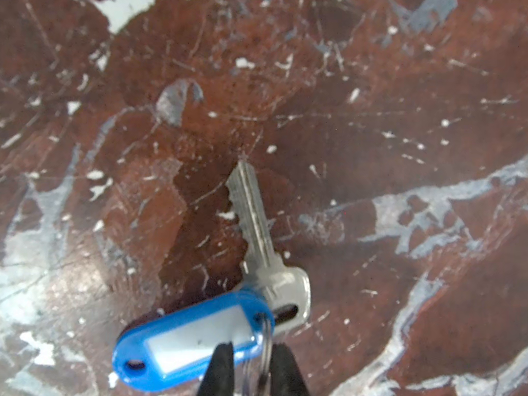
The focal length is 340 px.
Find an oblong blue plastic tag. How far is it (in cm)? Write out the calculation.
Location: (164, 351)
Opposite edges: (115, 371), (271, 312)
Size in the image = sqrt((271 - 115)^2 + (371 - 312)^2) = 167 px
True size ≈ 4.8 cm
Depth = focal length * true size / size in the image = 340 * 4.8 / 167 = 9.8 cm
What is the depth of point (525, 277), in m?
0.123
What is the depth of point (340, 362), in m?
0.119
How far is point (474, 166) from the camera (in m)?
0.105
